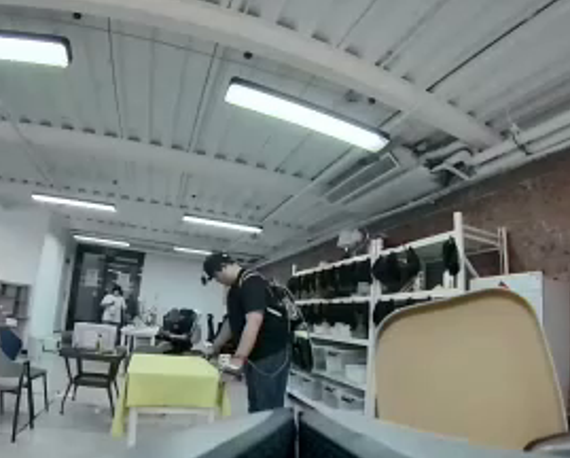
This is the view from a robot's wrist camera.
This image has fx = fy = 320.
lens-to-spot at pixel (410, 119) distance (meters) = 2.5
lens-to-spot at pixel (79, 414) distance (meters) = 2.5
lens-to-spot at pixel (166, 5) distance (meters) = 1.5
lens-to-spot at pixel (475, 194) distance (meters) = 2.7
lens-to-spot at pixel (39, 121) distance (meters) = 2.7
